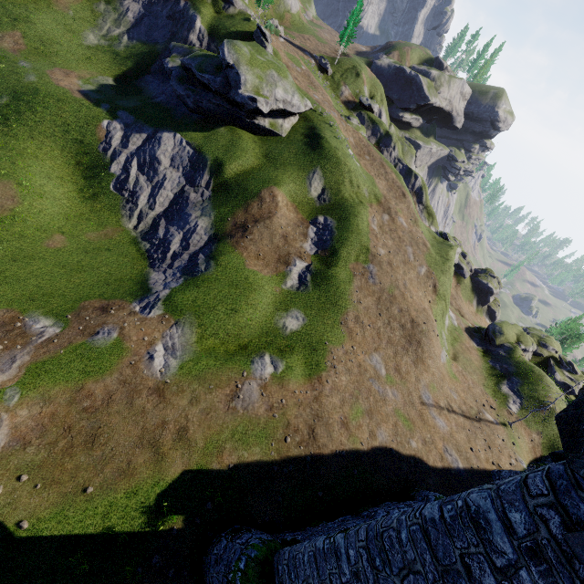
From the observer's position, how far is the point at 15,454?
1324 centimetres

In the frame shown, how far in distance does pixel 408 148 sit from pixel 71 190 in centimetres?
6228

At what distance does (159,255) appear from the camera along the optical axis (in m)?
27.8

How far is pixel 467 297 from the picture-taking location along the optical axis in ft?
172

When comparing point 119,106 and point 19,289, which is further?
point 119,106

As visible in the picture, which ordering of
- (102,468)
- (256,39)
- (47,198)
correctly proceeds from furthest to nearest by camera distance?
(256,39) → (47,198) → (102,468)

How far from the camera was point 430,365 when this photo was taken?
89.5ft

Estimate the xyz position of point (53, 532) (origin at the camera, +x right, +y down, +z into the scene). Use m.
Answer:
(-9.81, 9.89, 12.01)

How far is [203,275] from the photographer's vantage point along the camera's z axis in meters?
24.6

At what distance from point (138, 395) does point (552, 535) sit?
58.6 ft

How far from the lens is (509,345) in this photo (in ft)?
123

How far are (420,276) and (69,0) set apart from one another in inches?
2278

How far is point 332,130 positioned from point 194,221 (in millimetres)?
22394

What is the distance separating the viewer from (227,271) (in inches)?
998

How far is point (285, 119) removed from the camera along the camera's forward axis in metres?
37.1

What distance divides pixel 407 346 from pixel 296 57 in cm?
4940

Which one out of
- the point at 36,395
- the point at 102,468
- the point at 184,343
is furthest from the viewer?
the point at 184,343

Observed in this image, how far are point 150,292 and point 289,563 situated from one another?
775 inches

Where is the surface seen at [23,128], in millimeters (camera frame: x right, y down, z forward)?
(-26761, -16311, 29078)

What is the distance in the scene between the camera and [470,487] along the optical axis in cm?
2012

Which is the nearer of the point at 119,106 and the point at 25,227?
the point at 25,227

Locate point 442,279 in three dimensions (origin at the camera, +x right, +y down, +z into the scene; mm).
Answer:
(17928, -1471, 34875)

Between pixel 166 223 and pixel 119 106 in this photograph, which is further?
pixel 119 106
